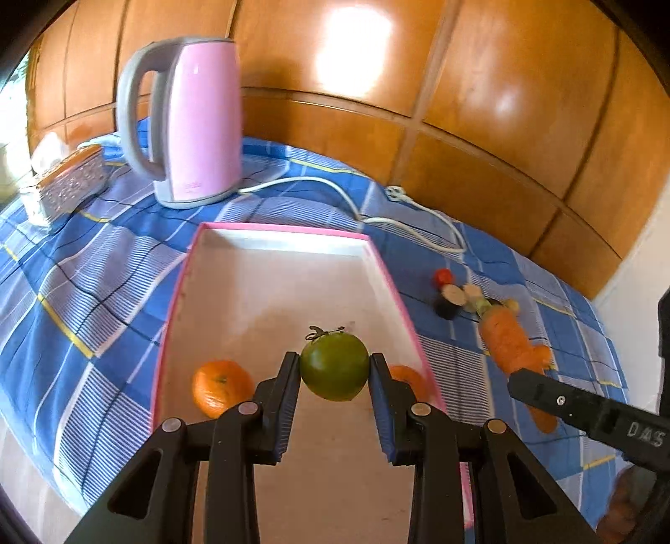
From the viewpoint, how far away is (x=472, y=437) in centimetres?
6.6

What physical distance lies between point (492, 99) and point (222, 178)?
0.472m

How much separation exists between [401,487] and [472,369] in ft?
0.479

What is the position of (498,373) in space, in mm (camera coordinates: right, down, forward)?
(182, 91, 230)

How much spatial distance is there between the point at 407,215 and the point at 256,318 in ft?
1.022

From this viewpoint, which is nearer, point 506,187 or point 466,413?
point 466,413

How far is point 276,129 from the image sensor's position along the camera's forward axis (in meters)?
0.413

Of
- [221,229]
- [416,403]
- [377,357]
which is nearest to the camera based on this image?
[416,403]

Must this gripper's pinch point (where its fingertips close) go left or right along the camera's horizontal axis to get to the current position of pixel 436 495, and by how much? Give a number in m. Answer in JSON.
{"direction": "right", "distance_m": 0.025}

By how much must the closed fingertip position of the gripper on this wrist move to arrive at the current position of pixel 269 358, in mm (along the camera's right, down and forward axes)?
(-47, 16, 54)

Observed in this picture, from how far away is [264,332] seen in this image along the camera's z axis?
7.87 inches

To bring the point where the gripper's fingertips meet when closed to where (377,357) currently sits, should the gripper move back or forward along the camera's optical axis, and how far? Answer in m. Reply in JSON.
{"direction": "back", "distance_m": 0.018}

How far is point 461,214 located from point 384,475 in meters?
0.489

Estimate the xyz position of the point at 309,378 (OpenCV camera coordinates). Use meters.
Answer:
(-0.010, 0.039, 0.110)

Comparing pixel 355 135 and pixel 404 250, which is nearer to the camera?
pixel 404 250

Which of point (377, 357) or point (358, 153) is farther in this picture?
point (358, 153)

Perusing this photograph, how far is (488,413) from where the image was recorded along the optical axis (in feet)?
0.627

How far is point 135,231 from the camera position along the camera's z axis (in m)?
0.249

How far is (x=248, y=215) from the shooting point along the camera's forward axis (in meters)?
0.300

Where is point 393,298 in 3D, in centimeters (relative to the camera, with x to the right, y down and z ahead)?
(5.5, 0.7, 23.0)

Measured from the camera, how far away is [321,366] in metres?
0.106

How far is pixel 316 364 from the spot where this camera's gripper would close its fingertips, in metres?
0.025

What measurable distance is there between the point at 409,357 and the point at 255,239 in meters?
0.190

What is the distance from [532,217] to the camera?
422mm

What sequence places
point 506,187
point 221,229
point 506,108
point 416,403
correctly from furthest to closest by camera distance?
point 506,187 > point 506,108 > point 221,229 > point 416,403

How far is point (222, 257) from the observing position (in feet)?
0.797

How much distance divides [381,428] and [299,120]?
1.610 feet
